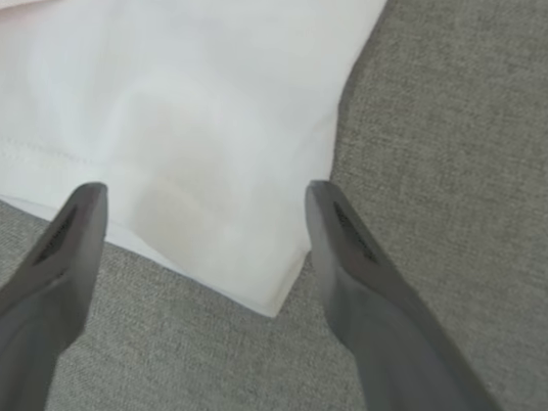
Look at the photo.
Query: How far does the camera sit from pixel (117, 264)?
A) 146 millimetres B) 245 millimetres
Result: A) 146 millimetres
Query: If you stretched a string from pixel (287, 45) straight to pixel (453, 189), how long would it be?
A) 54 millimetres B) 100 millimetres
Result: A) 54 millimetres
Query: distance camera pixel (183, 397)
A) 148 millimetres B) 519 millimetres C) 277 millimetres D) 79 millimetres
Result: A) 148 millimetres
Query: What's the distance from my viewpoint to pixel (140, 375)?
A) 150 millimetres B) 88 millimetres
Result: A) 150 millimetres
Query: how far away is pixel (73, 222) from the camera in this shot
A) 86 millimetres B) 49 millimetres
Result: A) 86 millimetres
